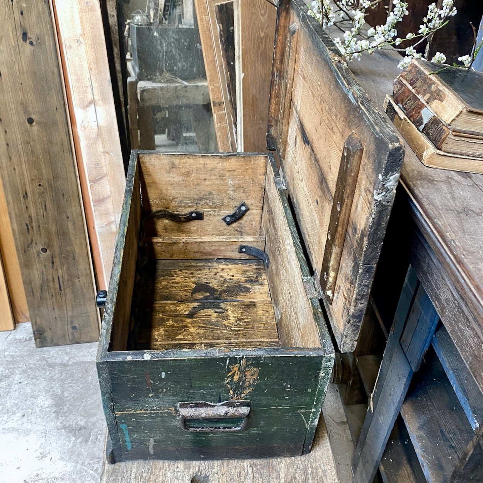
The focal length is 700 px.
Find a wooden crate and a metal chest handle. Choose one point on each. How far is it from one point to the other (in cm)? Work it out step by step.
Wooden crate: pixel (211, 315), depth ≈ 163.6 cm
Metal chest handle: pixel (214, 414), depth ≈ 122.9 cm
Difference in the image plane ≈ 13.3 cm
Depth difference = 163.6 - 122.9 = 40.7 cm
Straight-line distance = √(difference in the image plane² + depth difference²) = √(13.3² + 40.7²) = 42.8 cm
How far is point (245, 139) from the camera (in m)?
1.962
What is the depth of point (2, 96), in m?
1.797
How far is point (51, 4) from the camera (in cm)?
174.0
